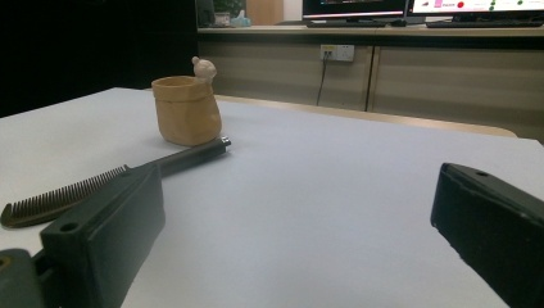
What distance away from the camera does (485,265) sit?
0.239 feet

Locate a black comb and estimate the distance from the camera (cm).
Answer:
(193, 157), 30.9 cm

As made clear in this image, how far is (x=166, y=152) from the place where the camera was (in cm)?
35.1

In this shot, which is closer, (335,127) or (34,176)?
(34,176)

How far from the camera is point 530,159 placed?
0.309 metres

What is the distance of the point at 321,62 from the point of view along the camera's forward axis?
1.497 m

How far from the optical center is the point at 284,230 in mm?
221

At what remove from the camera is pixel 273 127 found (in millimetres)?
415

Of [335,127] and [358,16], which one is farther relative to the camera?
[358,16]

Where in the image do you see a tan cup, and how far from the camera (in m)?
(187, 111), 0.341 m

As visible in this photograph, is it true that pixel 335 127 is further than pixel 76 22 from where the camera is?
No

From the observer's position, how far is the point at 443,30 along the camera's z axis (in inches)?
46.13

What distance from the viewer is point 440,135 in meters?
0.374

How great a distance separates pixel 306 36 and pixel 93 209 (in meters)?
1.567

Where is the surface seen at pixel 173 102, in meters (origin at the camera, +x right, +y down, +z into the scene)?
(-0.118, -0.064, 0.337)

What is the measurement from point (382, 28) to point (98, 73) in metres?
1.216

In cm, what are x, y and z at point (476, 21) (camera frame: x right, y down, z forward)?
(103.9, -67.4, 139.5)

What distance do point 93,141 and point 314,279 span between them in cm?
36.0

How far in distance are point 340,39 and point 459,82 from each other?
584mm
